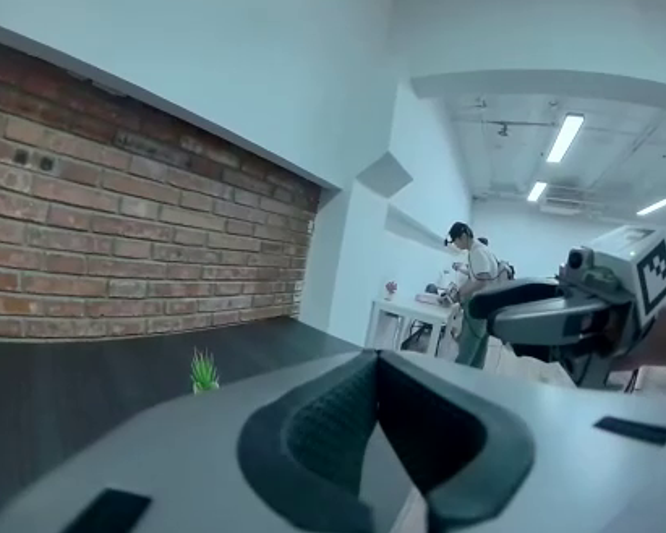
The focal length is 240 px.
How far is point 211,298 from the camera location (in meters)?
0.878

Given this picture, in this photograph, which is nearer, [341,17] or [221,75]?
[221,75]

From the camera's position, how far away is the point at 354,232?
3.962 ft

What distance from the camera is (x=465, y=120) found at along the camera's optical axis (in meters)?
2.521

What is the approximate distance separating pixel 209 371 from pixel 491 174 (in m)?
5.135

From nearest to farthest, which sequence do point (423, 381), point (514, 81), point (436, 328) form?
point (423, 381)
point (514, 81)
point (436, 328)

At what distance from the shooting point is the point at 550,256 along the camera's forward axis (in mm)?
4023

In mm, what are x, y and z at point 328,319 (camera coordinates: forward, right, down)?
(1185, -26, 257)

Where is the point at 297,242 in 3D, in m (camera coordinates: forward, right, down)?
(1.179, -0.172, -0.114)

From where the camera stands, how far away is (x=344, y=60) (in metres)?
0.917

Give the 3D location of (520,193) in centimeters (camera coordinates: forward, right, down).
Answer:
(406.2, 392.0, -144.4)

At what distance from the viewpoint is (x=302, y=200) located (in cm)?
113.6

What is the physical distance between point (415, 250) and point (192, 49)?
8.653 feet

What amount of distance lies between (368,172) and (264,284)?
2.313 feet

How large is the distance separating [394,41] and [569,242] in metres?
5.482

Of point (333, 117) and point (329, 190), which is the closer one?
point (333, 117)

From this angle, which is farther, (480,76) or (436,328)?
(436,328)

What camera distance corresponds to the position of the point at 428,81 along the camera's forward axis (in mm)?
1038

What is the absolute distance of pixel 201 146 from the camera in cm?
71.3

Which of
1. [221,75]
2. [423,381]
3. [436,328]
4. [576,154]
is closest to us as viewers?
[423,381]

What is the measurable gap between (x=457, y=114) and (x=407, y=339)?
2931 millimetres

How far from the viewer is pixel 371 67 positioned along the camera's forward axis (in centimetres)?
108.8

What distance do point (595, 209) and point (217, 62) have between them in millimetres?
6519
